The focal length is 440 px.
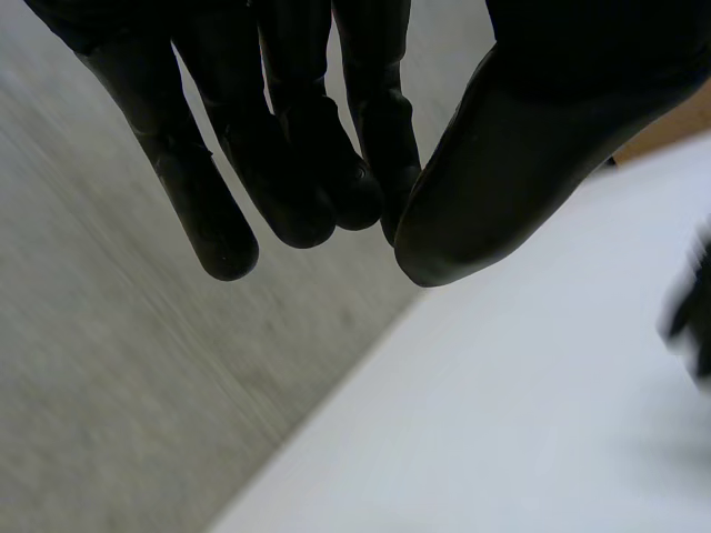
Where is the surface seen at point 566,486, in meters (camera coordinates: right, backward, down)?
(0.152, -0.314, 0.158)

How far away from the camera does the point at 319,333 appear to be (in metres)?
0.712

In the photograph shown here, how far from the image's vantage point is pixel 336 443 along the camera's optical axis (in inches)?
22.90

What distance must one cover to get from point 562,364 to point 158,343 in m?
0.501

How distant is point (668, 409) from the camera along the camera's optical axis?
31.6 cm

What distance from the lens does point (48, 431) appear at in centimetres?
51.3

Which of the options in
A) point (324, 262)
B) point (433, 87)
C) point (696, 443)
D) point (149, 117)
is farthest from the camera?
point (433, 87)

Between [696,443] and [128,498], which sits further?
[128,498]

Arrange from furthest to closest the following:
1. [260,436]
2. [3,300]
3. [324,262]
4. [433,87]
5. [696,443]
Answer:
[433,87], [324,262], [260,436], [3,300], [696,443]

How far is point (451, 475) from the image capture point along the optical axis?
0.401 metres

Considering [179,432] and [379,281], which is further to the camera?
[379,281]

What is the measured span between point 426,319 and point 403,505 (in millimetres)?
370

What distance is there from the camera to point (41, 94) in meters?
0.577

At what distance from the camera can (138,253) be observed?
0.601 meters

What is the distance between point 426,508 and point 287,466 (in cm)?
27.0

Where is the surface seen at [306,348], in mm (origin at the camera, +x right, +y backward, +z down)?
(-80, -695, 124)

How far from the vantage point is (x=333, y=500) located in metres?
0.486

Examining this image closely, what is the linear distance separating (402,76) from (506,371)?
2.245 ft

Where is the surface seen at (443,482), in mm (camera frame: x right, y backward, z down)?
(80, -400, 196)

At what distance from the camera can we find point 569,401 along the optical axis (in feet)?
1.265

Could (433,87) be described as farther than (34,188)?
Yes

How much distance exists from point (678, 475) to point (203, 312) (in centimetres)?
55.7

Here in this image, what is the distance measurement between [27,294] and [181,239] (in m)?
0.197
